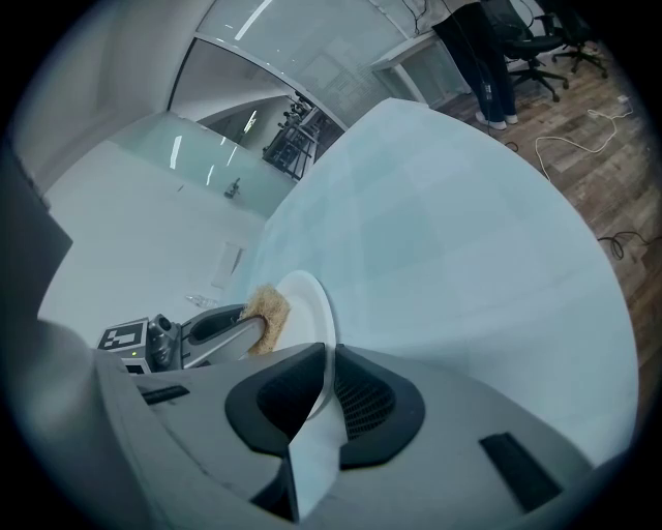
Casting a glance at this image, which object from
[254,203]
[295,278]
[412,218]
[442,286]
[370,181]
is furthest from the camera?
[254,203]

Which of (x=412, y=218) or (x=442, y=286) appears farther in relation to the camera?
(x=412, y=218)

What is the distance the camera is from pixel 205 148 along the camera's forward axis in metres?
1.051

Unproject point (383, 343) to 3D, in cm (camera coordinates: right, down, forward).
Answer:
(3.1, 4.7, 8.4)

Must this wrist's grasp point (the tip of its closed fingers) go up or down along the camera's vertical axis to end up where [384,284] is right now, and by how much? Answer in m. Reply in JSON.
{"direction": "up", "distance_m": 0.040}

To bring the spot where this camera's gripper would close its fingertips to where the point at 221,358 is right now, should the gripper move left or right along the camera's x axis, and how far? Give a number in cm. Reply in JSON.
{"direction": "left", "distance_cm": 10.0}

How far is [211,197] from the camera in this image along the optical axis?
1008mm

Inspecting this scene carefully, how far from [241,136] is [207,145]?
2619 mm

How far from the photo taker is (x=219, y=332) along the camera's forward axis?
0.136 meters

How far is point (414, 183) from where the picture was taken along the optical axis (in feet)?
0.337

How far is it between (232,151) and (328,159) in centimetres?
175.1

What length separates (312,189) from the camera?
9.98 inches

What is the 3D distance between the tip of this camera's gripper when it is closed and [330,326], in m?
0.012

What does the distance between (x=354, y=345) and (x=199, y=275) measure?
1.107 metres

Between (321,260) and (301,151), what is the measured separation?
4.045m

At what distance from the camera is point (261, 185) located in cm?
140.3

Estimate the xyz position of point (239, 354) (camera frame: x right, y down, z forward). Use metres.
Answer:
(-0.097, 0.095, 0.137)

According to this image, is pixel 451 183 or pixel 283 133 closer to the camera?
pixel 451 183

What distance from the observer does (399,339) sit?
78 mm

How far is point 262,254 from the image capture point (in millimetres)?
354

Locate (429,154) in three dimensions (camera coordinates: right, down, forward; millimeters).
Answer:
(79, -88, 98)

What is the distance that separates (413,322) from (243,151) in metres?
2.089

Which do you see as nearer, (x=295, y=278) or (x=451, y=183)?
(x=451, y=183)

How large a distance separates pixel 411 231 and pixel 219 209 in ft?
4.526

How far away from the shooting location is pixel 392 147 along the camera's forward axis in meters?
0.136

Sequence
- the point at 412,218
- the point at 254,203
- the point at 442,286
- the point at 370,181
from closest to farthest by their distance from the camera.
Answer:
the point at 442,286 < the point at 412,218 < the point at 370,181 < the point at 254,203

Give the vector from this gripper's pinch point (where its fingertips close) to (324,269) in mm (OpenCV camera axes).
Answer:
(0, -47, 46)
